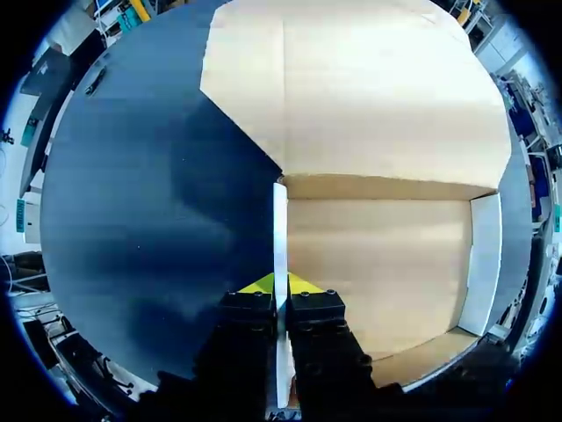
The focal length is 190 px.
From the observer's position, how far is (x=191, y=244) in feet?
0.372

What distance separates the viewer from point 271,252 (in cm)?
11.1

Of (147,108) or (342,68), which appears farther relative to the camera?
(147,108)

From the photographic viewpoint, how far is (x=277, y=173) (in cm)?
11.7

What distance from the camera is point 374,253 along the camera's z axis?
0.108 m

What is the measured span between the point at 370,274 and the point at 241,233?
0.088 m

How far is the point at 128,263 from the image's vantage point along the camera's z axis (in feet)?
0.369

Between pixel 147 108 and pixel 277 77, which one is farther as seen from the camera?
pixel 147 108

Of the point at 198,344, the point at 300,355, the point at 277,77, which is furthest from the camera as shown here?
the point at 198,344

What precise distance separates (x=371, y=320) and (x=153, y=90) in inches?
11.39

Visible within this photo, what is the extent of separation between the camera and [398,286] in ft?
0.340

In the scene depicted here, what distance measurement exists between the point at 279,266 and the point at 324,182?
0.047 metres

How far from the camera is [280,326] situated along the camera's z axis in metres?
0.085

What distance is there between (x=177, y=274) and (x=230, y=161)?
0.292 feet

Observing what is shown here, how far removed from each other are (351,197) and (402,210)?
0.133ft

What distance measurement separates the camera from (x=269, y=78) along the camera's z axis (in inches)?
2.69

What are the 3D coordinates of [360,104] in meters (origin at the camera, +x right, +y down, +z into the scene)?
(0.034, -0.045, 0.068)

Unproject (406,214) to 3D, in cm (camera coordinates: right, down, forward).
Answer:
(8.5, 0.6, 10.7)

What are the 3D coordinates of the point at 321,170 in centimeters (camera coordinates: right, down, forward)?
(1.7, -1.5, 7.7)

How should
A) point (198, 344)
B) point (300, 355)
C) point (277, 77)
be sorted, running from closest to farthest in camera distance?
point (300, 355)
point (277, 77)
point (198, 344)

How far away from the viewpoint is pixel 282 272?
89 mm

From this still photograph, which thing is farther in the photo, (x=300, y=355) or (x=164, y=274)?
(x=164, y=274)
